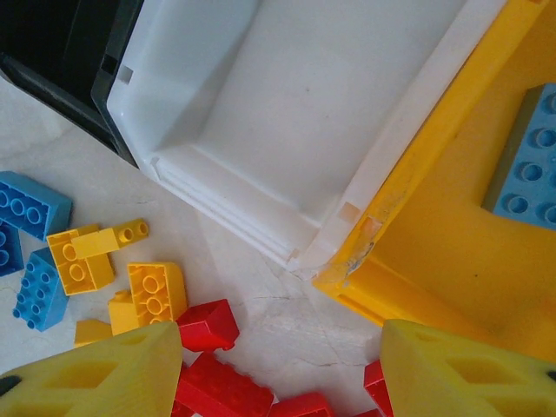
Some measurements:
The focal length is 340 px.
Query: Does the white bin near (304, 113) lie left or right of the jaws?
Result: right
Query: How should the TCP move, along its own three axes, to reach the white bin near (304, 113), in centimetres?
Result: 1.6 cm right, then 3.4 cm up, then 14.1 cm forward
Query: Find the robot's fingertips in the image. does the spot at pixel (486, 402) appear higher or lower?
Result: lower
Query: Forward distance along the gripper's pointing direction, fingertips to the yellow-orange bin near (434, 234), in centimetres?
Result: ~10.2 cm
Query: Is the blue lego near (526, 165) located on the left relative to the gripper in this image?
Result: no
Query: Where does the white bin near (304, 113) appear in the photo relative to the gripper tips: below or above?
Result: above
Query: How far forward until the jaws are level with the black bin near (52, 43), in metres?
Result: ~0.193 m
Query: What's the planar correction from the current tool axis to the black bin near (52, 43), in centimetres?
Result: 15.6 cm left, then 7.2 cm up
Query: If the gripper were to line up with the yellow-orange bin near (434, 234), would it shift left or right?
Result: right
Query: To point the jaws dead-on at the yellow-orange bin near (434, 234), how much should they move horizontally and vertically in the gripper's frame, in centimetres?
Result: 9.0 cm right, then 2.7 cm down
